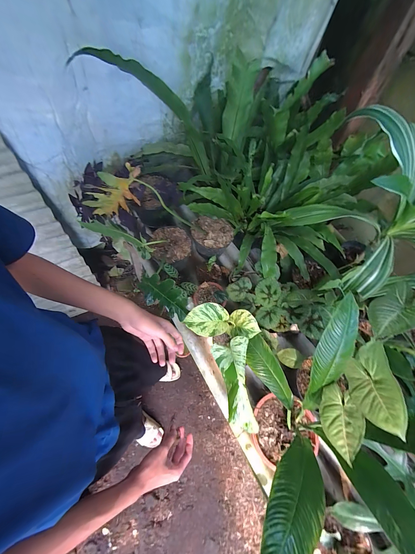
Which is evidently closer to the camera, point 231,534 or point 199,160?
point 199,160

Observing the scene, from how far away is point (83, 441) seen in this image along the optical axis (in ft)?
1.044

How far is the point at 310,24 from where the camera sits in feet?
2.881

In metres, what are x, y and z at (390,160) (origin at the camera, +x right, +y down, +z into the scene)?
(0.672, -0.427, 0.832)

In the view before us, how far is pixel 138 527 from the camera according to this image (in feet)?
3.425

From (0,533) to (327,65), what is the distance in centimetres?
133.8

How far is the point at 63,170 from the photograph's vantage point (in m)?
0.819

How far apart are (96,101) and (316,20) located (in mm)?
902

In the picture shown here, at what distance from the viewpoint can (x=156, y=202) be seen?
0.883m

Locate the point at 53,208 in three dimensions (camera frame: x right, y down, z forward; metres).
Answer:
(-0.626, -0.278, 0.920)

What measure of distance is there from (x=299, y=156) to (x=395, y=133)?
0.287 metres

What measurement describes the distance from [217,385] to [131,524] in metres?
0.916

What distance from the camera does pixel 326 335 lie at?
18.42 inches

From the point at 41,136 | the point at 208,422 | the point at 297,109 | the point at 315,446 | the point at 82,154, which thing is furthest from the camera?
the point at 208,422

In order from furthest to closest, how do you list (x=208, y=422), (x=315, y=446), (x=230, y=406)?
(x=208, y=422) > (x=315, y=446) > (x=230, y=406)

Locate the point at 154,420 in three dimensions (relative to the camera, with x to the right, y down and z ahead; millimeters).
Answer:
(-281, 767, 1207)

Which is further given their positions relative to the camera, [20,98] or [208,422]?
[208,422]

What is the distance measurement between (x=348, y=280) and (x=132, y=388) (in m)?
0.615

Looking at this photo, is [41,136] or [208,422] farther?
[208,422]

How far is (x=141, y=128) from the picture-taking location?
34.27 inches

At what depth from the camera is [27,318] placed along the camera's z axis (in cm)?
23.8

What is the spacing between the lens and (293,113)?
1.050 meters

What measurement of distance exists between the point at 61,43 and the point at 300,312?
92.6 cm
